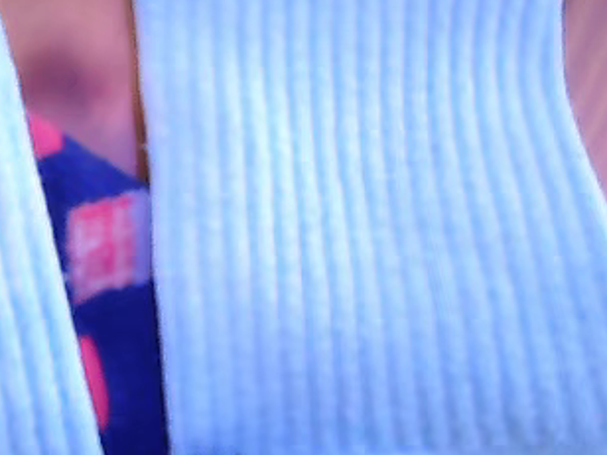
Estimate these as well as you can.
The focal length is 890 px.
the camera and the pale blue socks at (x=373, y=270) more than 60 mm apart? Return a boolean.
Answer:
true
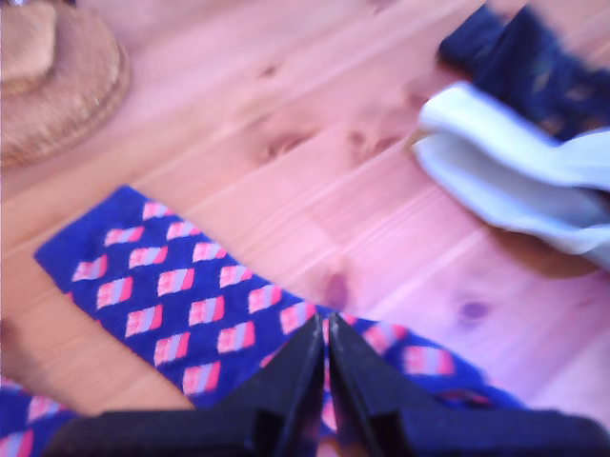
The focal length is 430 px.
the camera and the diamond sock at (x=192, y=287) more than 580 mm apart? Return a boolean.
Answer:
false
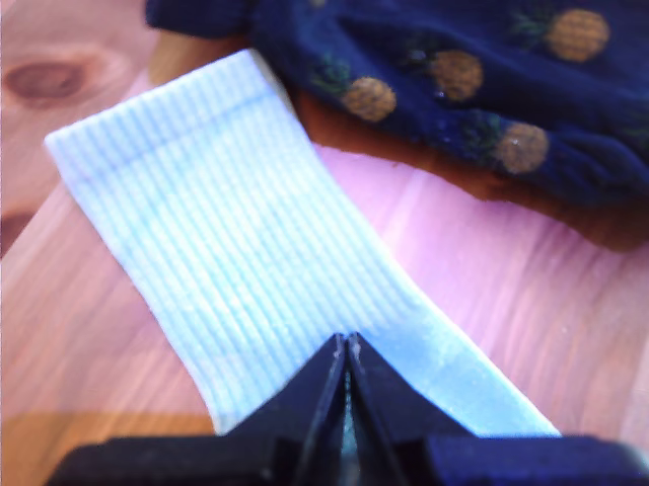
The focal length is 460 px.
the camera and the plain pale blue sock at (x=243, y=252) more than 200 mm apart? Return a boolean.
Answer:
false
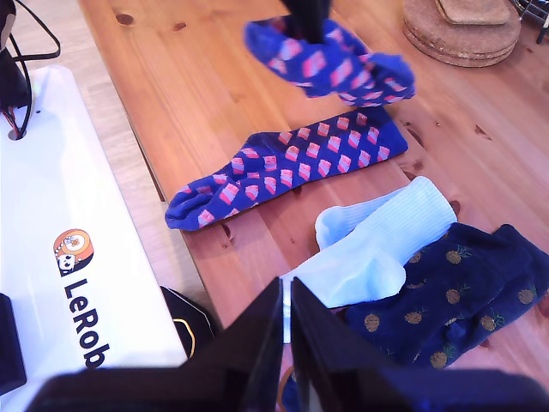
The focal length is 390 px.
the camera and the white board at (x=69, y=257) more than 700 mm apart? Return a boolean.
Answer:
false
